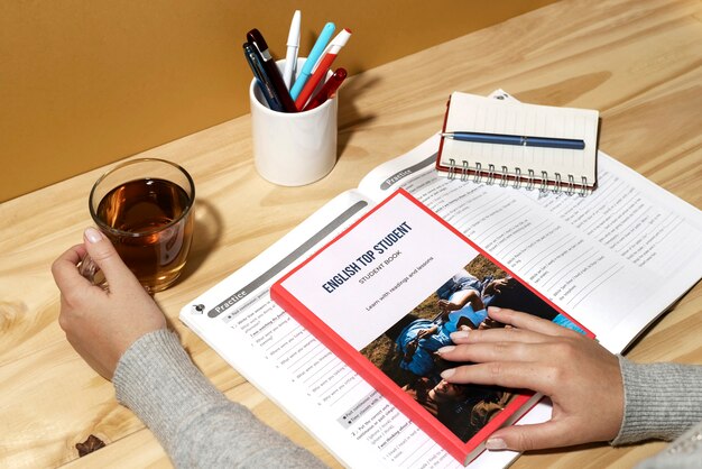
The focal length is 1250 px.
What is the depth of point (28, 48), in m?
1.05
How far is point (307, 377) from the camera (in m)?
1.01
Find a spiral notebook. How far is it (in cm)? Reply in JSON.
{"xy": [519, 144], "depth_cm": 116.3}
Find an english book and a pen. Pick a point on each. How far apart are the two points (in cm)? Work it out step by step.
English book: at (414, 315), depth ~ 102.8 cm
Pen: at (517, 140), depth ~ 116.2 cm
Difference in the image plane ~ 18.5 cm
Depth difference = 116.2 - 102.8 = 13.4 cm
Total distance = sqrt(difference in the image plane**2 + depth difference**2) = sqrt(18.5**2 + 13.4**2) = 22.8 cm
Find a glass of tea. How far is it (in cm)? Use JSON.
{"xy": [145, 220], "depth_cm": 106.5}
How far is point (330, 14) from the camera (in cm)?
118.4
